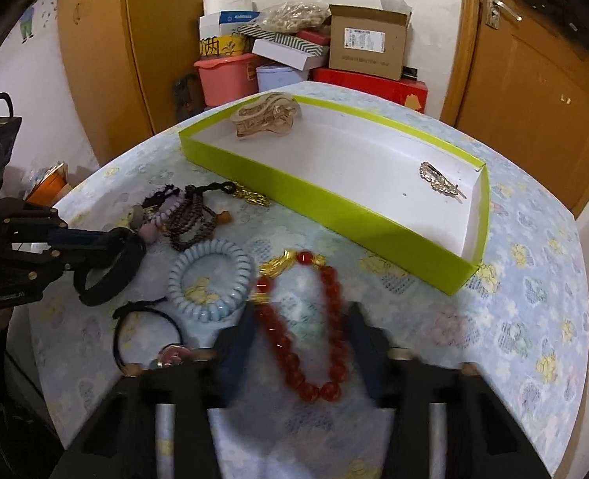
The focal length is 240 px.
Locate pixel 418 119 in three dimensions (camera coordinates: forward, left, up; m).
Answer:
(0.313, -0.196, 0.194)

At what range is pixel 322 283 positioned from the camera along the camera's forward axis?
0.136 metres

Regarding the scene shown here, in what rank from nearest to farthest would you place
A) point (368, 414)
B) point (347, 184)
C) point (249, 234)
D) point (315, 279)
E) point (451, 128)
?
point (368, 414)
point (315, 279)
point (249, 234)
point (347, 184)
point (451, 128)

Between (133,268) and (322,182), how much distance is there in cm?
15.6

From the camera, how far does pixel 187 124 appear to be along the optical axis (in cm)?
30.6

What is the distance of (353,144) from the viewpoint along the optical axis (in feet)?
0.783

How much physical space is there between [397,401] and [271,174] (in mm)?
147

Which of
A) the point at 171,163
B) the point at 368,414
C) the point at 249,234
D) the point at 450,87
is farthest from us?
the point at 450,87

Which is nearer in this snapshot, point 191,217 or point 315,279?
point 315,279

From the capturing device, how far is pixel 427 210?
0.566ft

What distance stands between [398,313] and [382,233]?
4.6cm

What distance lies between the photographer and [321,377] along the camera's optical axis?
102 mm

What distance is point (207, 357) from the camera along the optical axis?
7.5 cm

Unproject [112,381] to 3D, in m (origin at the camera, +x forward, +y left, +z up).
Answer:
(0.091, 0.107, -0.081)

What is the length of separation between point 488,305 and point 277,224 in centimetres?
15.9

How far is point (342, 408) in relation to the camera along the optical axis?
0.091 m

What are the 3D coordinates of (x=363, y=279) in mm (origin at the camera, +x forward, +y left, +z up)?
(137, -40, -24)

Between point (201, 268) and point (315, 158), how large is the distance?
0.144 m

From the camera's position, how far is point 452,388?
55 mm

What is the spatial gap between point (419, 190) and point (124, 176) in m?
0.313

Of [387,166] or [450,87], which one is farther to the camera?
[450,87]

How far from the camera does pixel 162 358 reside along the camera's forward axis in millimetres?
94

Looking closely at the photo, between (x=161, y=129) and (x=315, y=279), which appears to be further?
(x=161, y=129)
